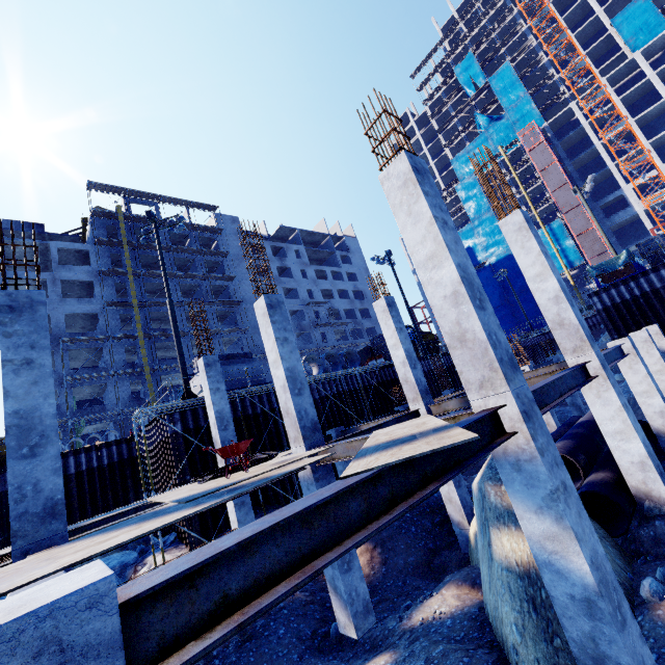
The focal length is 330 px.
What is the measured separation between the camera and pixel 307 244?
68.4 m

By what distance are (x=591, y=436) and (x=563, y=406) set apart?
23122mm

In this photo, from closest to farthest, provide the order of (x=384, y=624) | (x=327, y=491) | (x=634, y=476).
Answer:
1. (x=327, y=491)
2. (x=634, y=476)
3. (x=384, y=624)

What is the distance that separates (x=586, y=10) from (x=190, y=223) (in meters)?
73.4

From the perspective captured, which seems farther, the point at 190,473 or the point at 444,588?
the point at 190,473

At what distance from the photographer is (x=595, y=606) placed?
3.81 meters

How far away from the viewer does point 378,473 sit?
2.86 m

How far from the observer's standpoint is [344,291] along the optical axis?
6525 centimetres

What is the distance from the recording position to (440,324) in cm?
505

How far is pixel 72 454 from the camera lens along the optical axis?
1858 centimetres

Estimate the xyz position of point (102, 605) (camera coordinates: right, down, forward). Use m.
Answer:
(-0.95, 1.12, 1.37)

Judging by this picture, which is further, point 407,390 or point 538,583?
point 407,390

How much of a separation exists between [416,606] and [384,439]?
6570 millimetres

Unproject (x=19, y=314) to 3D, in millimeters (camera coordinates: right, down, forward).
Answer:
(-5256, -305, 5578)

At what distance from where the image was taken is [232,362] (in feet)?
72.6

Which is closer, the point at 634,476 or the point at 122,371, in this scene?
the point at 634,476

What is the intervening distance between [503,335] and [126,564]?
1699 cm

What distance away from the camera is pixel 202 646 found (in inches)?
64.0

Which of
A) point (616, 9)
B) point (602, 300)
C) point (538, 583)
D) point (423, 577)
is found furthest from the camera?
point (616, 9)

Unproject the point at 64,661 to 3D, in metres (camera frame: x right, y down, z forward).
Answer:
(-1.01, 1.24, 1.25)

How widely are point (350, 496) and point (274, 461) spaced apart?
411cm

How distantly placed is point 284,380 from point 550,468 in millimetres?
5763

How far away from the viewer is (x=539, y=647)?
504 centimetres
